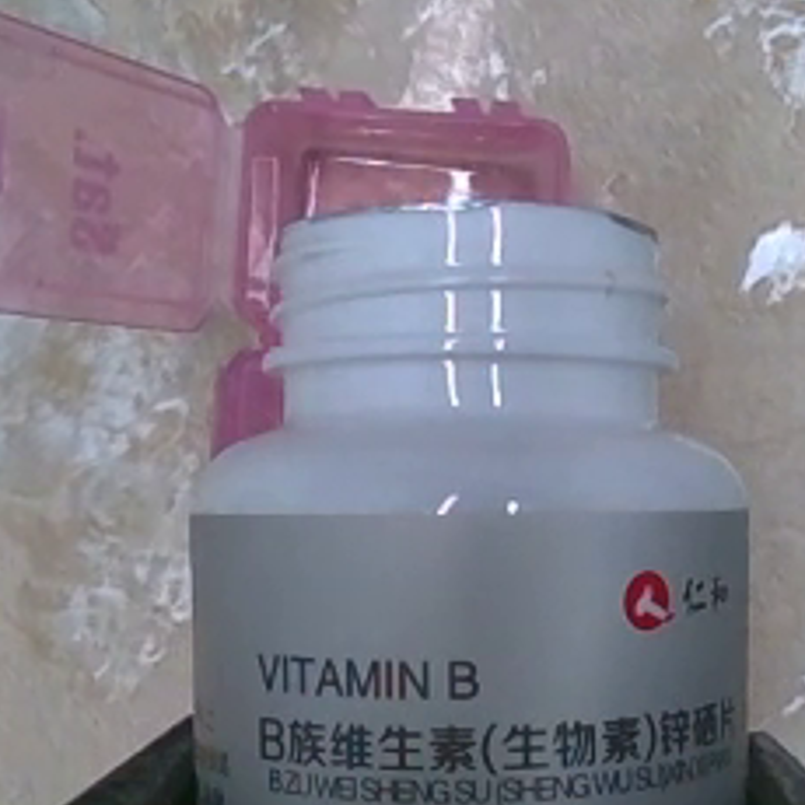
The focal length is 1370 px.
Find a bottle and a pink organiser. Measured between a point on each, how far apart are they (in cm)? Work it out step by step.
Bottle: at (470, 582), depth ≈ 10.5 cm
Pink organiser: at (96, 180), depth ≈ 14.0 cm
Difference across the image ≈ 5.7 cm
Depth difference = 14.0 − 10.5 = 3.5 cm
Total distance = √(difference across the image² + depth difference²) = √(5.7² + 3.5²) = 6.7 cm
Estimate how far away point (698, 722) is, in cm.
11.4
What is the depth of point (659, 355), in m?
0.122
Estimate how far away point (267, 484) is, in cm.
11.1
